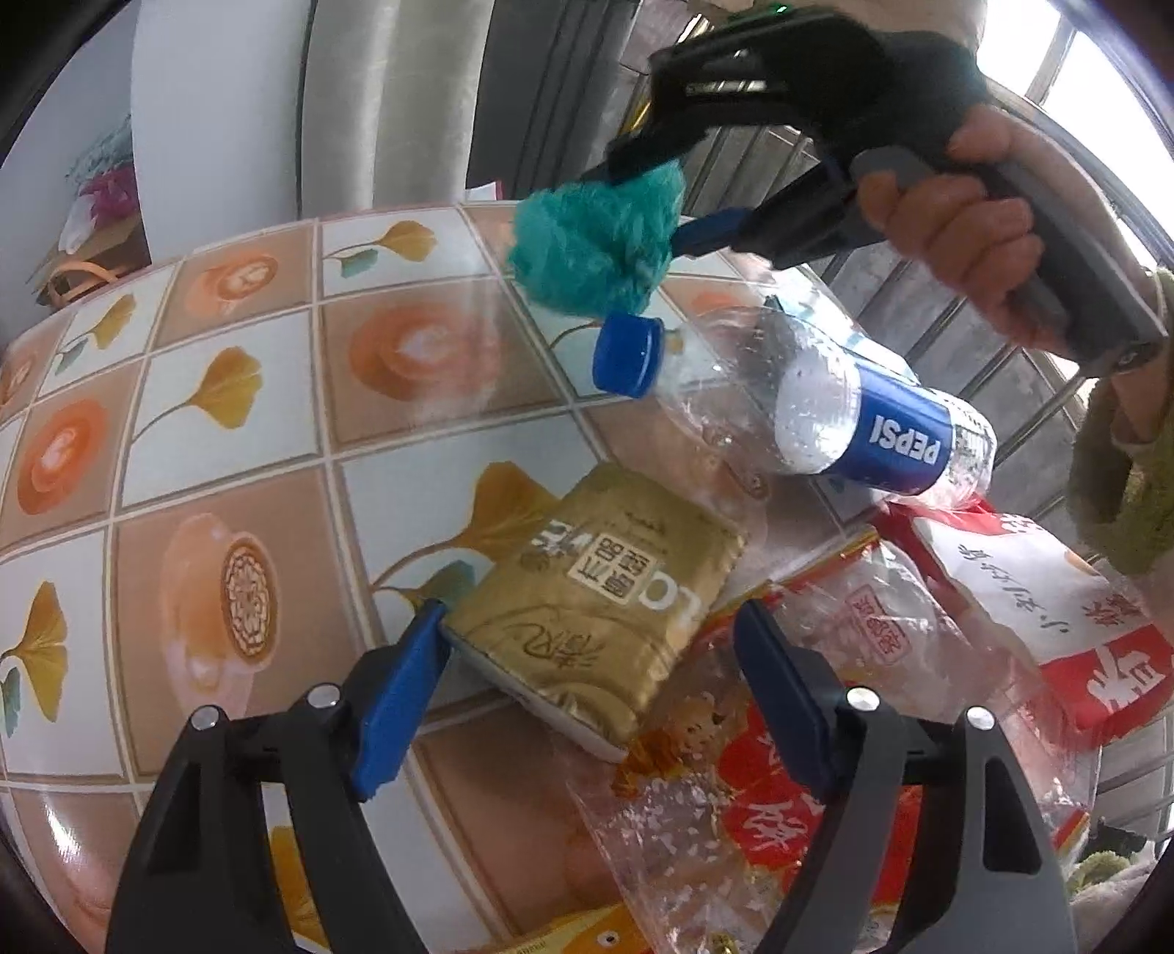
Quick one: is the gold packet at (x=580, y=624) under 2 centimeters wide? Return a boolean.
False

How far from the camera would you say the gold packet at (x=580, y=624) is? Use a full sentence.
Seen from the camera, the gold packet at (x=580, y=624) lies at a depth of 4.1 inches.

